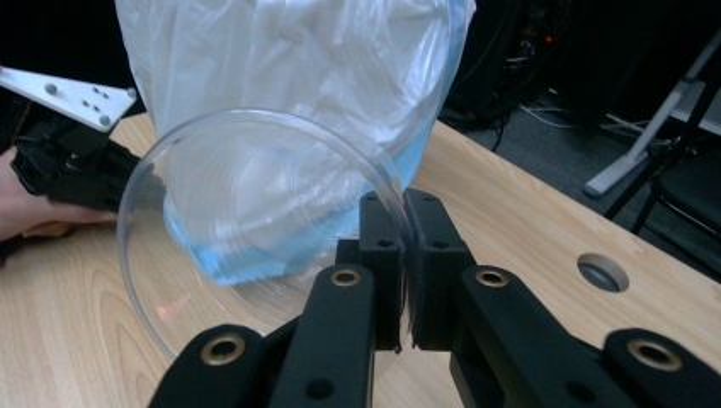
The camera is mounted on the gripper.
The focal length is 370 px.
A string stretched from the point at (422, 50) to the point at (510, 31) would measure 150 centimeters.
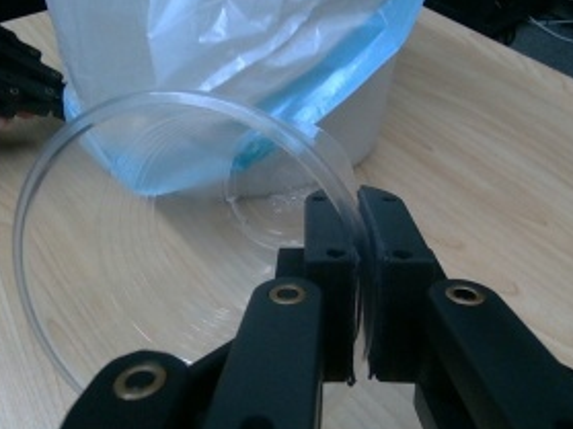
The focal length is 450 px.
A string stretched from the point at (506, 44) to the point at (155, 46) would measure 177 centimeters.
